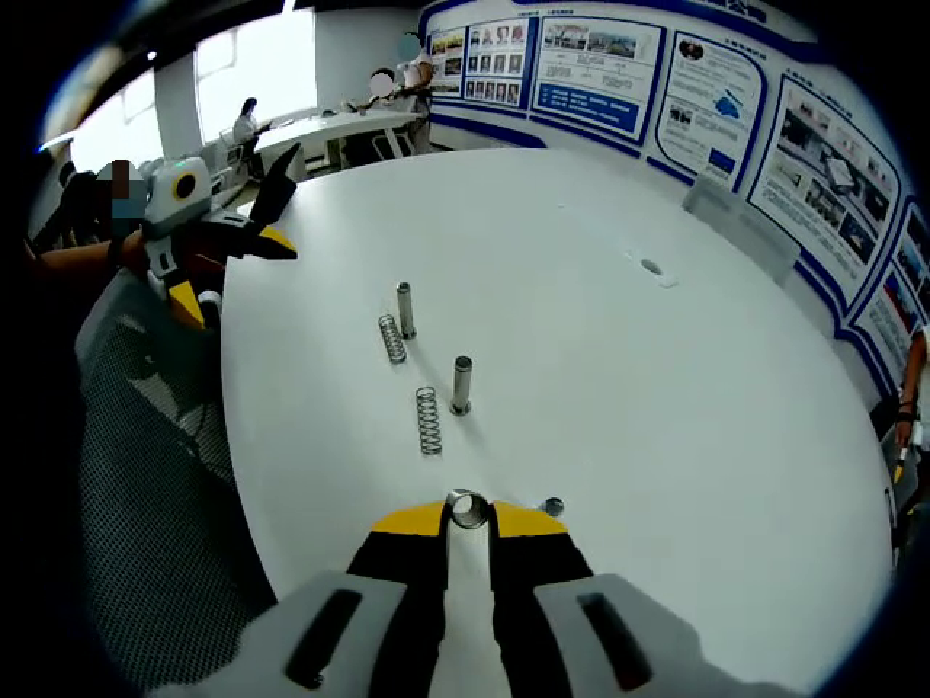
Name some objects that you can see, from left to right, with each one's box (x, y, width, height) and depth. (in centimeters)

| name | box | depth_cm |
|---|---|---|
| white desk | [222, 150, 670, 547] | 30.5 |
| white desk | [256, 109, 160, 60] | 125.6 |
| gray mesh chair | [372, 129, 42, 32] | 177.6 |
| metal spring | [378, 314, 29, 50] | 27.3 |
| metal spring | [416, 387, 26, 68] | 23.9 |

